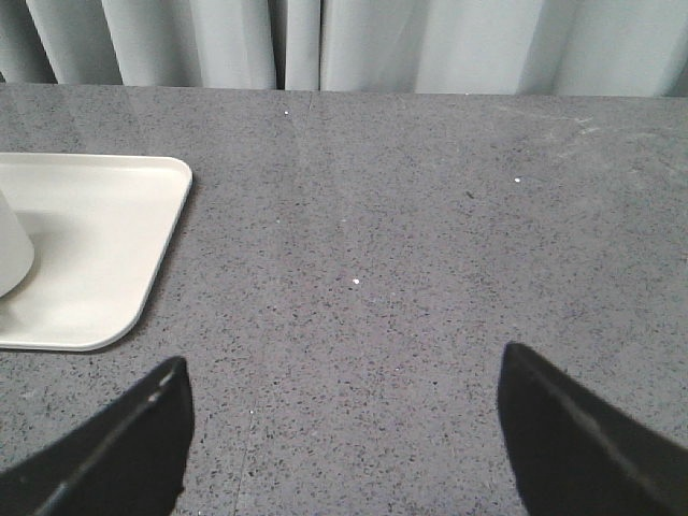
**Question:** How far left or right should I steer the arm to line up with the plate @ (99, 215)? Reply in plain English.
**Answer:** 22.0 centimeters to the left to line up with the plate.

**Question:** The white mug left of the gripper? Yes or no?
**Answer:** yes

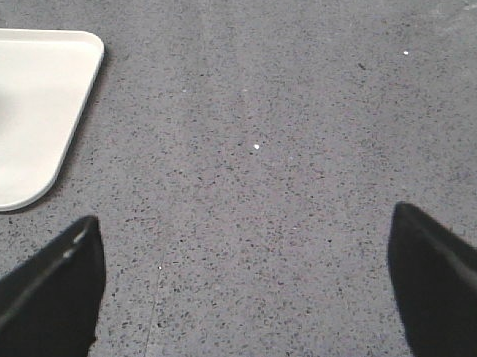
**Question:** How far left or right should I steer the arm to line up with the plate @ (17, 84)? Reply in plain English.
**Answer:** 22.2 centimeters to the left to line up with the plate.

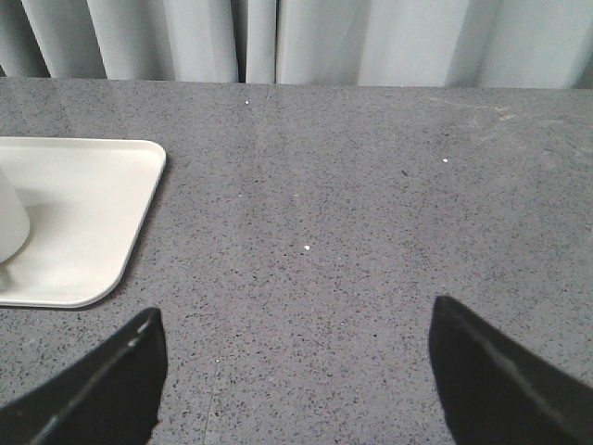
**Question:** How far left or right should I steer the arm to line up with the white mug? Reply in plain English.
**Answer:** 25.1 centimeters to the left to line up with the white mug.

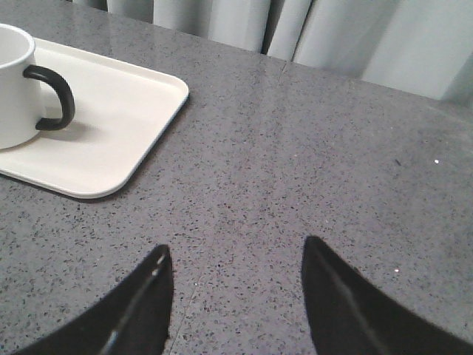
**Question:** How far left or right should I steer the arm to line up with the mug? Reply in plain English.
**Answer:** 19.2 centimeters to the left to line up with the mug.

